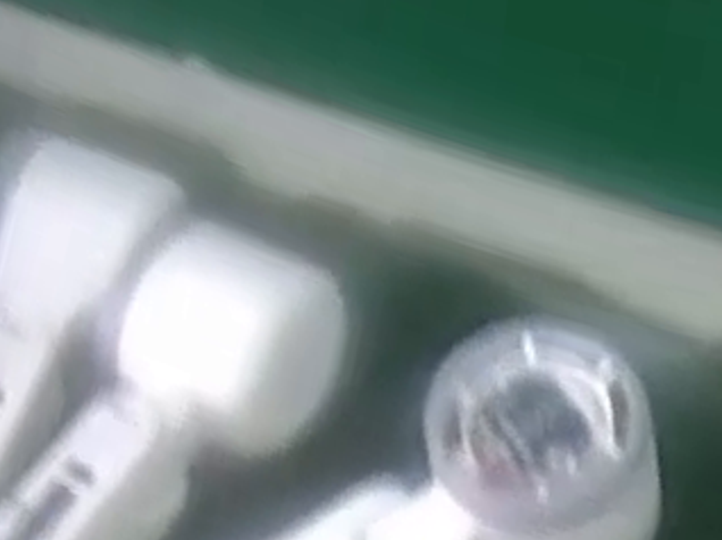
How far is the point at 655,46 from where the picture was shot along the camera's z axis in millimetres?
1433

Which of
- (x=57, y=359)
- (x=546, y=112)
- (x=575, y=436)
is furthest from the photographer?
(x=546, y=112)

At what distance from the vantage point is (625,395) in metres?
0.415

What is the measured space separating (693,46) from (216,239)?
1059mm

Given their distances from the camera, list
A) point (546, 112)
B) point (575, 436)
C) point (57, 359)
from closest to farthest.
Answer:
point (575, 436), point (57, 359), point (546, 112)

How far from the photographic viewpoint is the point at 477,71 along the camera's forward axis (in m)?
1.386

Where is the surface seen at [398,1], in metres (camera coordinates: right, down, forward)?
(0.031, -0.218, 1.339)

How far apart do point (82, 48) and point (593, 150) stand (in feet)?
2.839

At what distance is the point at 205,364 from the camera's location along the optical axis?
17.73 inches

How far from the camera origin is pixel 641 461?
42.0 centimetres

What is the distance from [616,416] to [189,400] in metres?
0.118

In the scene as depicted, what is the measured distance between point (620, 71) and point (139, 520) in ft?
3.445

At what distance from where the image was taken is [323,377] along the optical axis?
0.479 metres

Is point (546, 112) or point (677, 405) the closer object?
point (677, 405)

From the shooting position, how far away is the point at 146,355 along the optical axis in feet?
1.465

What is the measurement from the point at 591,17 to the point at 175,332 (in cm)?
102.1

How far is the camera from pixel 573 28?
4.617 ft

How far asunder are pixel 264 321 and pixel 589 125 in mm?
1006

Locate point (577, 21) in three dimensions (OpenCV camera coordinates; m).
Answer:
(0.186, -0.212, 1.406)

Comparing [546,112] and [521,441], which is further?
[546,112]

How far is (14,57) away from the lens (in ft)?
1.990

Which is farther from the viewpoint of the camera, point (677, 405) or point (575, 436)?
point (677, 405)

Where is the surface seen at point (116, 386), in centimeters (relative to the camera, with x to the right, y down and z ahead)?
(-6.6, 3.2, 44.5)
